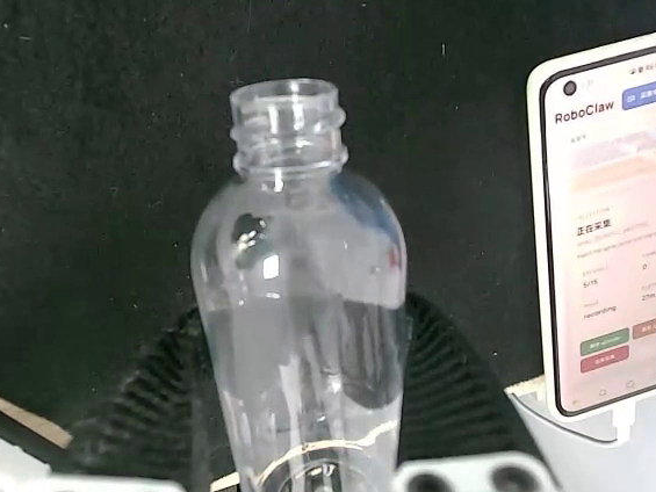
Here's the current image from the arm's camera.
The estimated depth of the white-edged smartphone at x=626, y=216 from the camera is 21.2 centimeters.
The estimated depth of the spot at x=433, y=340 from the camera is 11.2 centimeters.
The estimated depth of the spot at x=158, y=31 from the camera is 16.2 centimeters.
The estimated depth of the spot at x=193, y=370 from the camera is 10.7 centimeters.
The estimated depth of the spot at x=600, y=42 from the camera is 19.0 centimeters.
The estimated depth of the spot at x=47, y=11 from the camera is 15.4 centimeters.
